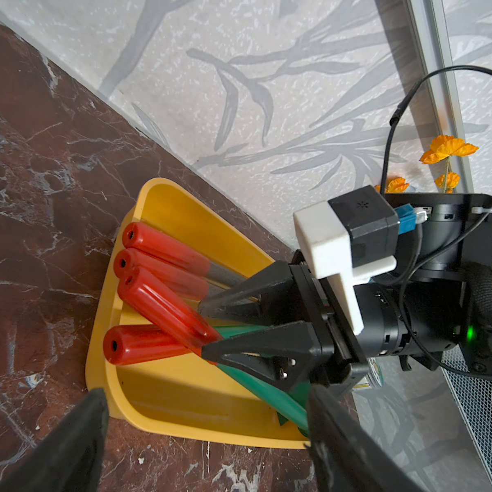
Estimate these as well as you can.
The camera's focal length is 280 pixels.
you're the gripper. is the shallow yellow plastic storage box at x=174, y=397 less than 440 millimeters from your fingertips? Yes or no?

yes

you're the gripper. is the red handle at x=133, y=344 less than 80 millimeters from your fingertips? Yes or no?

no

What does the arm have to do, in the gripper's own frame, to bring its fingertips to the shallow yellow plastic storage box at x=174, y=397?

left by 37 millimeters, down by 194 millimeters, forward by 142 millimeters

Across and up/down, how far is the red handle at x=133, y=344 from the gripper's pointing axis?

left by 50 millimeters, down by 54 millimeters

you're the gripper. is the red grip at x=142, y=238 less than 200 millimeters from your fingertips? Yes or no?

yes

